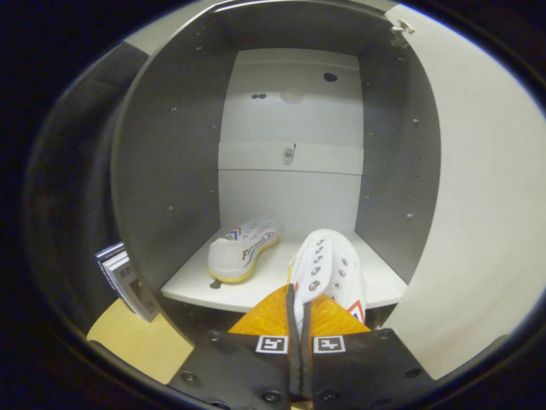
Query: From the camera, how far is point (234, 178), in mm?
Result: Approx. 429 mm
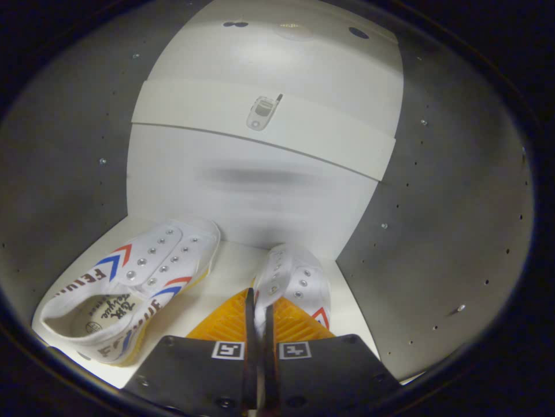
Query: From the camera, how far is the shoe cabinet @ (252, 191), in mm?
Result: Approx. 230 mm
